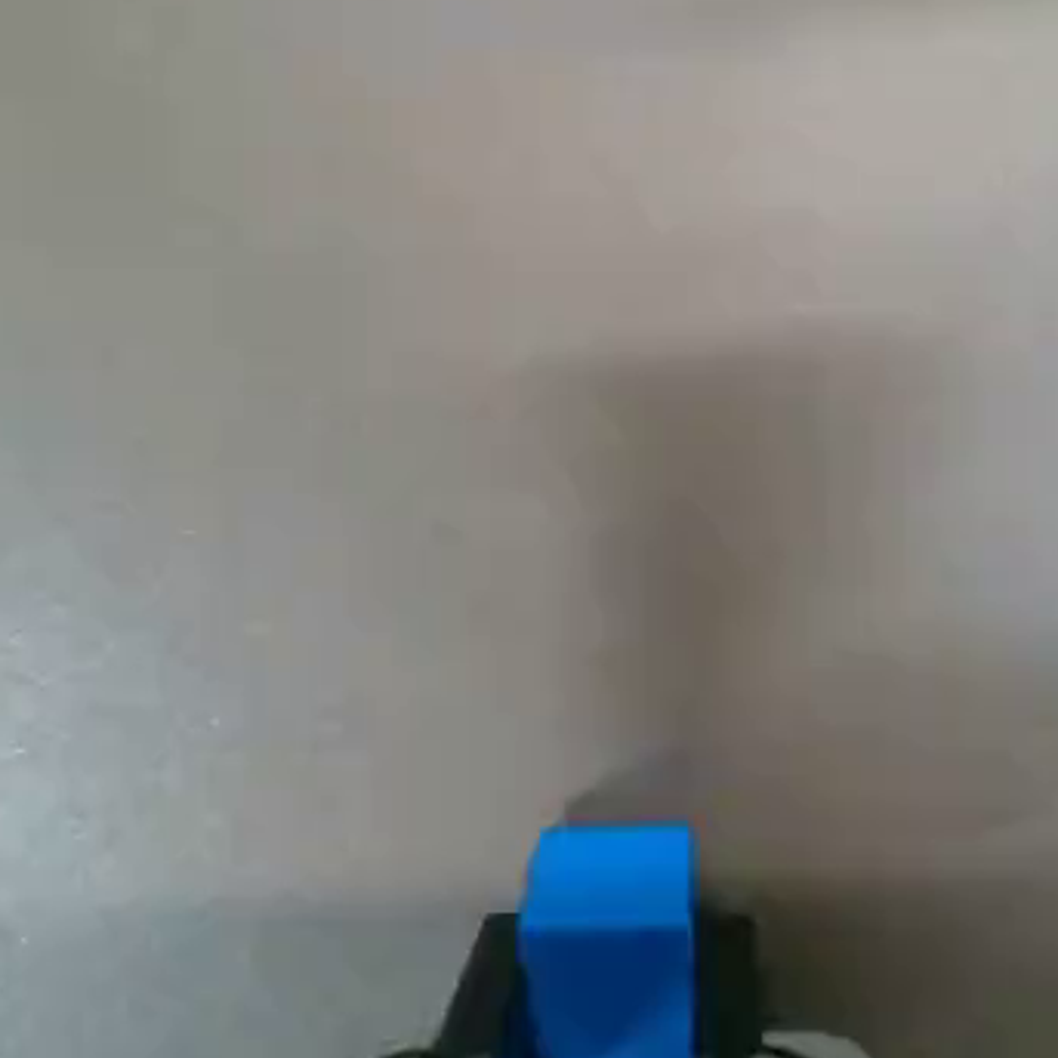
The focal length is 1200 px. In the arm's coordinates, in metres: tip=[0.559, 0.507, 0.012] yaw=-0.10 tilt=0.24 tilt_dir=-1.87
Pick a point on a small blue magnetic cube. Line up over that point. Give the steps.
Small blue magnetic cube: pixel (609, 899)
Going straight down, the gripper lands at: (626, 966)
Error right in the image ≈ 0.001 m
Error up in the image ≈ 0.023 m
Image right, in the arm's axes = (cos(yaw), sin(yaw)) = (cos(-0.10), sin(-0.10)) = (0.995, -0.100)
Image up, in the arm's axes = (-sin(yaw), cos(yaw)) = (0.100, 0.995)
Move = error right × image right + error up × image up = 0.001 × (0.995, -0.100) + 0.023 × (0.100, 0.995) = (0.003, 0.023) m
New position = tip + move = (0.559, 0.507) + (0.003, 0.023) = (0.562, 0.530) m
Length of the move = √(0.003² + 0.023²) = 0.023 m
Already lined up (within 0.02 m)? 0.023 ≥ 0.02, so no
